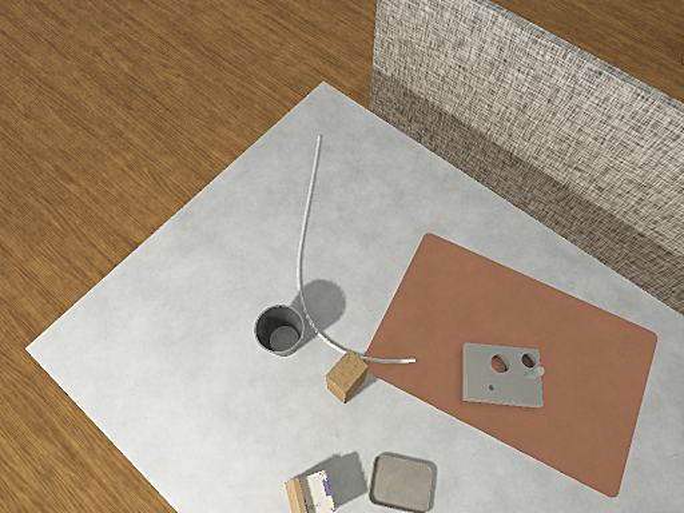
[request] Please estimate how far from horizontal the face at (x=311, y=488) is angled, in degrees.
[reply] 0
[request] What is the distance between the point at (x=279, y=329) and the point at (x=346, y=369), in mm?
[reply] 196
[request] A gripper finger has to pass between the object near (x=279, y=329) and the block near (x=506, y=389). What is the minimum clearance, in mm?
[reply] 279
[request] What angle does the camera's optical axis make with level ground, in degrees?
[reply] 66
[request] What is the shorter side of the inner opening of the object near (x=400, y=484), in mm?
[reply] 70
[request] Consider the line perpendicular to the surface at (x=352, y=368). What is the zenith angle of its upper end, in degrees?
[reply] 0
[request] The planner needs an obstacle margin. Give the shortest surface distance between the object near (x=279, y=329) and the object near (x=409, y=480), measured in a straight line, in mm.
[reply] 214
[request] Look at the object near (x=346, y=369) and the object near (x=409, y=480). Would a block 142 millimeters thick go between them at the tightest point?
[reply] No.
